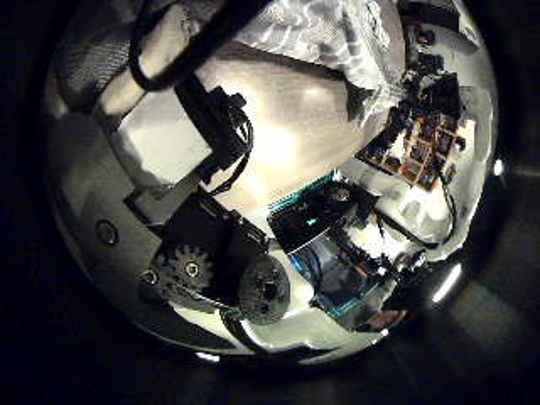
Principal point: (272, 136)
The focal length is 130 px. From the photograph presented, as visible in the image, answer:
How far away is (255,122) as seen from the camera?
203mm

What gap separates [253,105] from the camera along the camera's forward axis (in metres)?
0.192

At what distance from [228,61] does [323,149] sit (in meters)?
0.273

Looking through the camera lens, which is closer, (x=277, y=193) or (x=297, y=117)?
(x=297, y=117)

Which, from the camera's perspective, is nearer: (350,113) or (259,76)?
(259,76)

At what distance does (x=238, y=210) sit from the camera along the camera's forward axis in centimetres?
25.1

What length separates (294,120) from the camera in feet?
0.770

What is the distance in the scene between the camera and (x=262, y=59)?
173 mm

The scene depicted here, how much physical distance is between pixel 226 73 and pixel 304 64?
0.134 metres

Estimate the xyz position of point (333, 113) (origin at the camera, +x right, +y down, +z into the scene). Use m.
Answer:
(0.142, -0.053, 0.277)

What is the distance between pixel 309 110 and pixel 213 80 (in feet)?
0.585

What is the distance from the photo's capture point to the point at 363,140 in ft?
1.310

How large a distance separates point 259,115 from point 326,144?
192mm

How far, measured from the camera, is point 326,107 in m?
0.260

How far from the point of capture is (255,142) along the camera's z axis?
8.47 inches

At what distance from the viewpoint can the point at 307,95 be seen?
0.229 metres

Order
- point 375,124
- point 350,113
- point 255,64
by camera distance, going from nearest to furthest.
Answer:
point 255,64 → point 350,113 → point 375,124

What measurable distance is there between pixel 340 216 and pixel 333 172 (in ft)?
0.630

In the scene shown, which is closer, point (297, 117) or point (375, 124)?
point (297, 117)

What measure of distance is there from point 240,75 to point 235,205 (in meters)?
0.245

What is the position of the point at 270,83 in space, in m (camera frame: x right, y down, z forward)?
(-0.002, -0.083, 0.191)

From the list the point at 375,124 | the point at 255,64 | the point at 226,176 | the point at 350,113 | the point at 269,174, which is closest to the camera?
the point at 255,64

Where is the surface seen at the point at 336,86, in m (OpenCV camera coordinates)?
(0.144, -0.111, 0.254)
